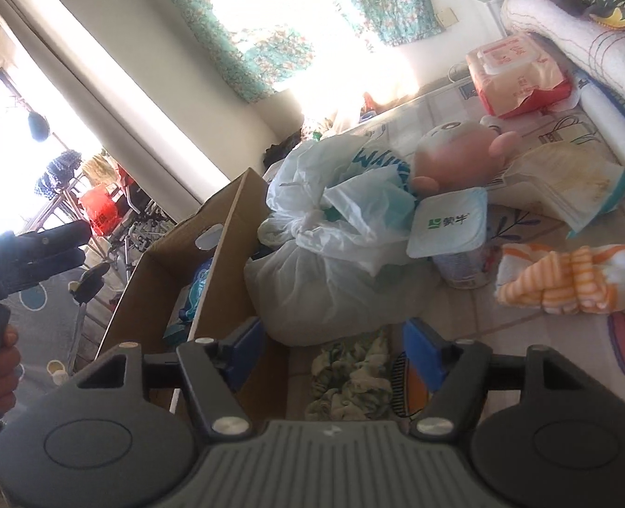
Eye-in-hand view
1. Find the distance between the point at (103, 324) and the camera. Roughly is fine.
2266 mm
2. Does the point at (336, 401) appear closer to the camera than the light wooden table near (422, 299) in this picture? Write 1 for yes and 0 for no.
I don't see the light wooden table anywhere in the frame.
3. Where in the image do you see a tied bag, and how far from the camera (in mm)?
(318, 285), 299 mm
